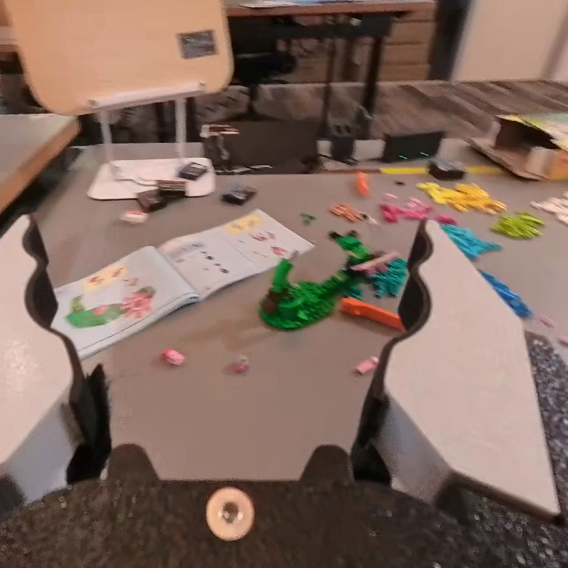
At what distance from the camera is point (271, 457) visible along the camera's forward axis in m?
0.34

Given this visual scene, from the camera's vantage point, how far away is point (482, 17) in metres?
3.73

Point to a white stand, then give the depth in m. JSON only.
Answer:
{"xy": [113, 21], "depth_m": 0.527}

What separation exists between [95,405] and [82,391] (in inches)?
12.99

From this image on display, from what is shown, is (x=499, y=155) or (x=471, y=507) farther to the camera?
(x=499, y=155)

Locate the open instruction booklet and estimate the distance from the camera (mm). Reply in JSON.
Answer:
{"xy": [163, 272], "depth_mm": 482}

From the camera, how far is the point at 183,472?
322 millimetres

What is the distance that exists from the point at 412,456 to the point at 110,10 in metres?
0.69

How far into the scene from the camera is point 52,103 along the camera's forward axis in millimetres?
514

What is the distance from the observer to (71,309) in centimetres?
43.6

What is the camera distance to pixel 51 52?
1.611ft

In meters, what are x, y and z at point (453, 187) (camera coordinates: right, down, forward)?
(0.298, -0.182, 0.745)

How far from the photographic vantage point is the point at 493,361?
0.08 m

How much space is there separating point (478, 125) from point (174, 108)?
2285mm

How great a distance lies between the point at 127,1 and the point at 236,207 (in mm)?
365

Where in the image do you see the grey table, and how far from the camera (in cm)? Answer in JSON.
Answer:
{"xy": [213, 407], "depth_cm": 36.6}

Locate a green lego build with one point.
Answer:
(308,292)

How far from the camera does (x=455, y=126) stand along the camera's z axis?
10.068 ft

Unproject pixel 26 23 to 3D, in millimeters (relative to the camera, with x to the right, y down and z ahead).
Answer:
(-364, -369, 462)
